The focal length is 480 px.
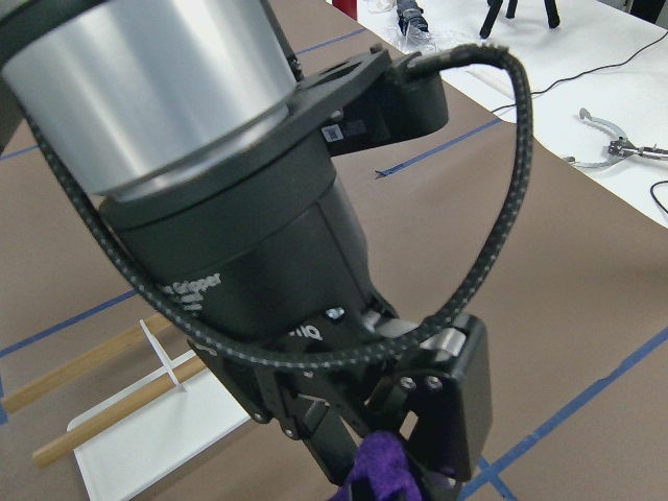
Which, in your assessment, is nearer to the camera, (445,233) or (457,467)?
(457,467)

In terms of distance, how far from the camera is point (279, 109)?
0.143 m

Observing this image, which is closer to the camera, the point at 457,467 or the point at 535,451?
the point at 457,467

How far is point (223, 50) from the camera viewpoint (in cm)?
12.7

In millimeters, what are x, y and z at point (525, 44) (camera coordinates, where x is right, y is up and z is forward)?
(453, 488, 1148)

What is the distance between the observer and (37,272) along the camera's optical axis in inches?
25.88

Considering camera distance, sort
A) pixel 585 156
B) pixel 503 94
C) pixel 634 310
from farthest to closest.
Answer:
pixel 503 94 → pixel 585 156 → pixel 634 310

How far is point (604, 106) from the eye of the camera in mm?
977

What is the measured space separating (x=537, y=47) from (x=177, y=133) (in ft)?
4.003

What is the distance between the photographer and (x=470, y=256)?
62.3 centimetres

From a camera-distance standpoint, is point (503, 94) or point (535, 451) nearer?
point (535, 451)

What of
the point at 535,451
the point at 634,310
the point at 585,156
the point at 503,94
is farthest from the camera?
the point at 503,94

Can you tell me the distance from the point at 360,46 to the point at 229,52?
0.933m

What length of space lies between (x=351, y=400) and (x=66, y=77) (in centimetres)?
13.7

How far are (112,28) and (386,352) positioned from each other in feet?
0.386

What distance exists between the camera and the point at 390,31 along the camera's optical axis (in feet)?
3.934

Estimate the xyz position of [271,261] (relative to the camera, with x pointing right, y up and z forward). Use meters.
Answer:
(-0.019, -0.004, 0.148)

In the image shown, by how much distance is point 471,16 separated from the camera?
4.133ft

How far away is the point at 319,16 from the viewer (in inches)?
42.72

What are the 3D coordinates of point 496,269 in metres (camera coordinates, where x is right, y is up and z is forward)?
(0.202, -0.026, 0.607)

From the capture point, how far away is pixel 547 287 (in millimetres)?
585

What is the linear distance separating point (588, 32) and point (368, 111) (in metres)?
1.220
